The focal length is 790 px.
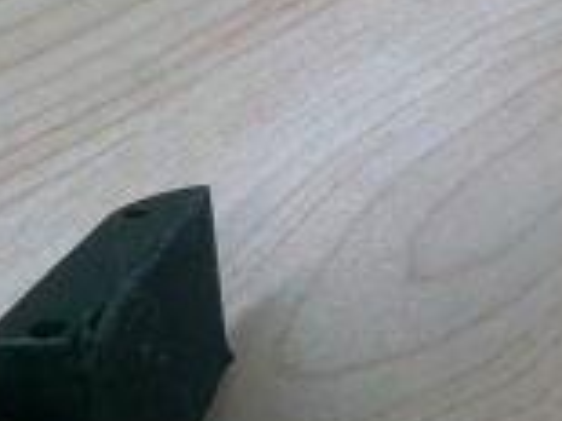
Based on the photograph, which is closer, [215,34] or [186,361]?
[186,361]

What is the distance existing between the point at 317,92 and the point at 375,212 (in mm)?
23

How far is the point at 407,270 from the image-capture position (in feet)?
0.358

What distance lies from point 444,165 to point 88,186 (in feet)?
0.172

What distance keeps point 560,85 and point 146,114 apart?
6.4cm

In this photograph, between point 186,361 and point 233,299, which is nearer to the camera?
point 186,361

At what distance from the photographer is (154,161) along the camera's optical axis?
0.408 ft

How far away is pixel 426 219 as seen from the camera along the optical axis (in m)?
0.113

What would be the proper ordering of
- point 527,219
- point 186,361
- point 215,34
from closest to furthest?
point 186,361 < point 527,219 < point 215,34

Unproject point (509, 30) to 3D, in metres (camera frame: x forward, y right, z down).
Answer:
(0.127, 0.038, -0.030)

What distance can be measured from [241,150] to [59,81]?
32 mm

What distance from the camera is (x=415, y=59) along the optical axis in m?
0.127

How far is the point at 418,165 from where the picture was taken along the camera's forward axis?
117mm

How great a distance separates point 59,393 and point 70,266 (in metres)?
0.016

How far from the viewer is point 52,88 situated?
0.437 ft

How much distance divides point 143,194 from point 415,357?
0.047 m

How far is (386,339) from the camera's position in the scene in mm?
105

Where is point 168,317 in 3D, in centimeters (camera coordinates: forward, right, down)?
(8.6, -1.1, 1.1)

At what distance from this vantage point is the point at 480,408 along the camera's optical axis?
9.8 centimetres

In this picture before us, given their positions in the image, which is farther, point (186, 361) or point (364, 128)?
point (364, 128)

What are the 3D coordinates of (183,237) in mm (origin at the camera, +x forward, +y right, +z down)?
(90, -10, 3)

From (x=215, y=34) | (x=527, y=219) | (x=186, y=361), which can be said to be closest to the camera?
(x=186, y=361)

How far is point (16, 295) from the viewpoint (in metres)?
0.117
